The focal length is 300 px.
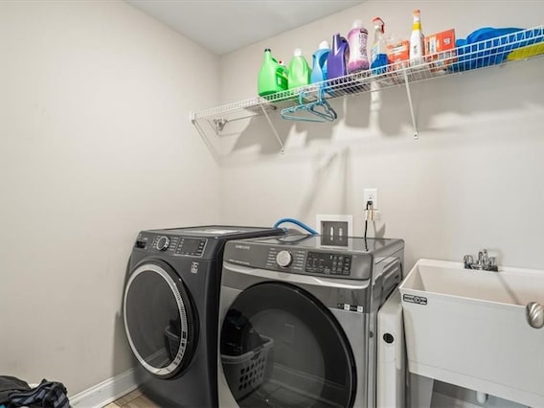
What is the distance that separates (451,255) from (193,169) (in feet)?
5.63

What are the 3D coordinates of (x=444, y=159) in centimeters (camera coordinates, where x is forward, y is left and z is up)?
(152, -88, 23)

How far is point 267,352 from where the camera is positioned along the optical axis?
3.95 feet

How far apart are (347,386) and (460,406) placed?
86 centimetres

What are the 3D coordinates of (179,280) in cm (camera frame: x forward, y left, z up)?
(147, 45, -37)

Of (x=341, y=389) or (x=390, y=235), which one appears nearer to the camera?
(x=341, y=389)

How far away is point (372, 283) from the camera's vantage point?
3.32 ft

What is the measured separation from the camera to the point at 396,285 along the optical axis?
1.39m

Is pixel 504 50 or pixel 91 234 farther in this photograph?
pixel 91 234

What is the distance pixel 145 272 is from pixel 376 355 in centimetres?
120

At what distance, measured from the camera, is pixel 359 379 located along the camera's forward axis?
3.26ft

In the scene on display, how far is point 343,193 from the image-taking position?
6.06 ft

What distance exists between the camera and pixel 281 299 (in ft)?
3.76

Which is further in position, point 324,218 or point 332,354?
point 324,218

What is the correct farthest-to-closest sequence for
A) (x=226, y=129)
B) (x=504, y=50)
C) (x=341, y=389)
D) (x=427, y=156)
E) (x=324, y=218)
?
(x=226, y=129) > (x=324, y=218) > (x=427, y=156) > (x=504, y=50) > (x=341, y=389)

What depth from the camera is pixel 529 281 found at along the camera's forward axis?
124 cm

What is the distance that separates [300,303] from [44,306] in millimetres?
1251

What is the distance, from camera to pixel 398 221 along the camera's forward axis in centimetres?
166

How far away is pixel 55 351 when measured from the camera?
150cm

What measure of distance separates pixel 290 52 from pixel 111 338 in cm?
212

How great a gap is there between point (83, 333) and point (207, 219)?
1.04m

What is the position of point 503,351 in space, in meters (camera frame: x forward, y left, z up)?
(0.94, -0.73, -0.46)

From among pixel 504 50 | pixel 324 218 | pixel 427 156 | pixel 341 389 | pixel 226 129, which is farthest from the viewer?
pixel 226 129
